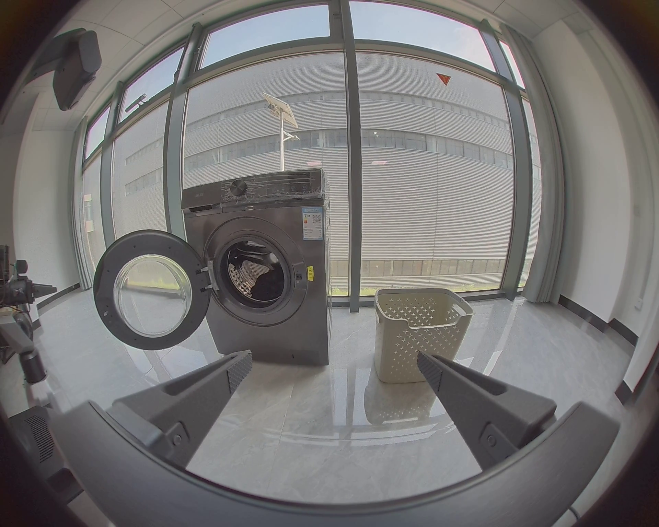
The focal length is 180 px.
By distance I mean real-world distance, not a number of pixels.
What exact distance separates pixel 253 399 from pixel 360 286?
37.76 inches

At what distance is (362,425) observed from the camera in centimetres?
48.2

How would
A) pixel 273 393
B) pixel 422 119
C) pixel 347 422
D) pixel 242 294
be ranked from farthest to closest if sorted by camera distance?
pixel 422 119 > pixel 242 294 > pixel 273 393 > pixel 347 422

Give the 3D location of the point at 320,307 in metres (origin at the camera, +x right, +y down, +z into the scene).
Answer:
(-0.038, 0.164, 0.663)

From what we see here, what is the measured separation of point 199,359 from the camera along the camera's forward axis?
741 mm

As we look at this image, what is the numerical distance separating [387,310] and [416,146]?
1.047 m

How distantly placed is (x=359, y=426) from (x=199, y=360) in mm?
833

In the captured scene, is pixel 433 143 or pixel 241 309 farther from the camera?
pixel 433 143

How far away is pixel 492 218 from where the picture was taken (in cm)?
108.4

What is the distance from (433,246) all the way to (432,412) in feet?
3.393

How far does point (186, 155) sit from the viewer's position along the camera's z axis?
1103 millimetres

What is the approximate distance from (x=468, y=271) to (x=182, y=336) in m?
1.843

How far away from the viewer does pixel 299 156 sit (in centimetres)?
109.6

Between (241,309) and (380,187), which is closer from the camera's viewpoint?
(241,309)

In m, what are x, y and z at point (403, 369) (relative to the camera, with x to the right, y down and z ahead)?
(0.292, 0.421, 0.616)

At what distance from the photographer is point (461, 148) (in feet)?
3.117

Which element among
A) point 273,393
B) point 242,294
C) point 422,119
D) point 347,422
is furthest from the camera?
point 422,119

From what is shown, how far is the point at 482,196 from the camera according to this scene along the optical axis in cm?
104.3

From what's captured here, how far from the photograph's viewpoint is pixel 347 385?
66.2 centimetres

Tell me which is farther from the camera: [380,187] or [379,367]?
[380,187]

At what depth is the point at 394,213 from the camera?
1.118 metres

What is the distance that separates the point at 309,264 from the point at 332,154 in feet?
2.870

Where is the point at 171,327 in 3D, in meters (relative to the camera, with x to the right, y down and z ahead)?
(-0.606, 0.245, 0.518)
